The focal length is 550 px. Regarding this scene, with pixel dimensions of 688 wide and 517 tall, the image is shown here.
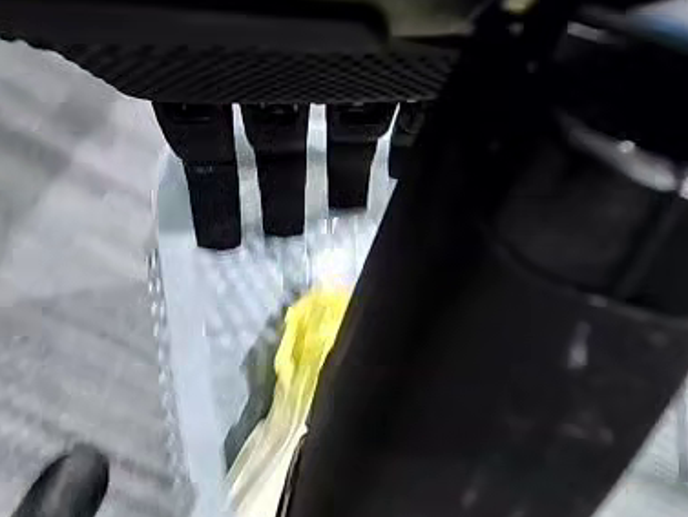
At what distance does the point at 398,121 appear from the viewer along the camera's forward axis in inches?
5.28

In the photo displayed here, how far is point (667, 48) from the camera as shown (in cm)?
5.1

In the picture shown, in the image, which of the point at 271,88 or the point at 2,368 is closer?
the point at 271,88

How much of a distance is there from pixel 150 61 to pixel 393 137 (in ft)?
0.263

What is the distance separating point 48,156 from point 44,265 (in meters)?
0.148

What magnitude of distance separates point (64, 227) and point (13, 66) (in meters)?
0.239

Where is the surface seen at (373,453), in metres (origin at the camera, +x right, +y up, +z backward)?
(0.003, -0.023, -0.068)

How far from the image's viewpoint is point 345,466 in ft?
0.236

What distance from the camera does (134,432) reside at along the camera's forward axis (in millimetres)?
626

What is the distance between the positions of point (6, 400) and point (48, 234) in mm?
197

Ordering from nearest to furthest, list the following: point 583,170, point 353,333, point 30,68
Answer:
point 583,170, point 353,333, point 30,68

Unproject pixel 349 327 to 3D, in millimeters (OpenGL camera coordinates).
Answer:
(1, -9, -71)

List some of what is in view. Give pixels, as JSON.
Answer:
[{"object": "cabbage", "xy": [309, 331]}]

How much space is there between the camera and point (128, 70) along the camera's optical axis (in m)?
0.071

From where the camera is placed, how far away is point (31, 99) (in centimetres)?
69.9

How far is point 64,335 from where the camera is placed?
627mm

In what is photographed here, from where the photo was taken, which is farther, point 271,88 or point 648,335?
point 271,88

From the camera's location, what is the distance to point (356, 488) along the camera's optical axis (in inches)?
2.83
